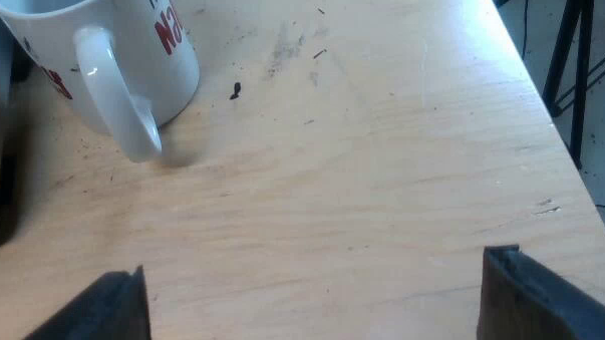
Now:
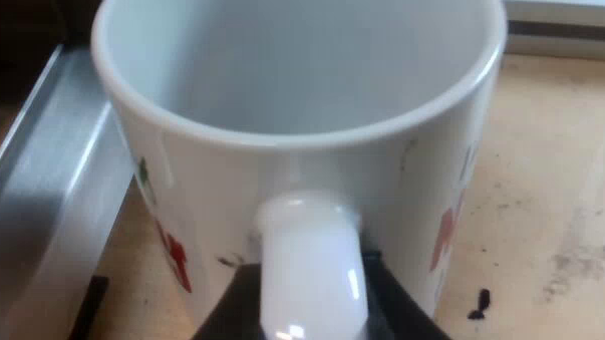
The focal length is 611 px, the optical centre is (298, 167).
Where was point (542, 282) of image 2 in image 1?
[267, 68]
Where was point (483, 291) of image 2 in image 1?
[236, 83]
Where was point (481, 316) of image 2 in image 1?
[236, 96]
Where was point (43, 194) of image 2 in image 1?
out of view
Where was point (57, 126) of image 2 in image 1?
out of view
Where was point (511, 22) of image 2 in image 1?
out of view
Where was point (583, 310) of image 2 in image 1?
[290, 74]
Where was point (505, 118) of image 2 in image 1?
out of view
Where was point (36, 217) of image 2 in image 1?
out of view
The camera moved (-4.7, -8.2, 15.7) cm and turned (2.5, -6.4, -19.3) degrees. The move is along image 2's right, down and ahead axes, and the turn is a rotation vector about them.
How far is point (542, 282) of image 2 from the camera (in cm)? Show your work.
Match in image 1: (267, 68)
Lens distortion: small
With the camera's turn undone = (267, 68) rotated by (-2.5, 6.4, 19.3) degrees = (364, 101)
Shift in y = 101 - 282 = -181 px
Pixels from centre = 101 - 167 = -66 px
Depth = (focal length * move down - pixels from centre * move ahead) / shift = (611 * (-8.2) - (-66) * 15.7) / (-181) = (-5010.2 - (-1036.2)) / (-181) = -3974 / (-181) = 22.0 cm
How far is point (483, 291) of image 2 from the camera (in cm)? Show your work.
Match in image 1: (236, 83)
Lens distortion: small
With the camera's turn undone = (236, 83) rotated by (-2.5, 6.4, 19.3) degrees = (330, 105)
Shift in y = 105 - 291 = -186 px
Pixels from centre = 105 - 167 = -62 px
Depth = (focal length * move down - pixels from centre * move ahead) / shift = (611 * (-8.2) - (-62) * 15.7) / (-186) = (-5010.2 - (-973.4)) / (-186) = -4036.8 / (-186) = 21.7 cm
